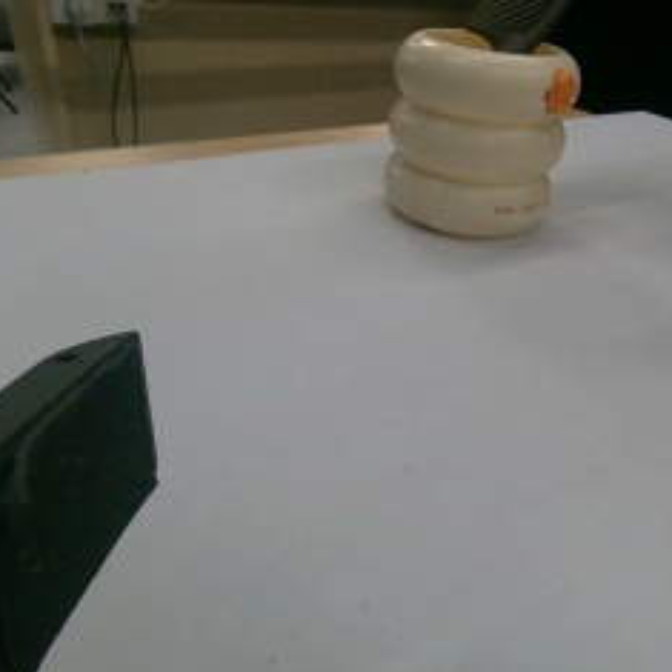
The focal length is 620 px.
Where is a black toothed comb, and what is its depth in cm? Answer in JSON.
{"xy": [524, 32], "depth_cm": 34.2}
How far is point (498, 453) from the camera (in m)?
0.210
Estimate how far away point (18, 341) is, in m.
0.233
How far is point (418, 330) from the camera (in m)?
0.270
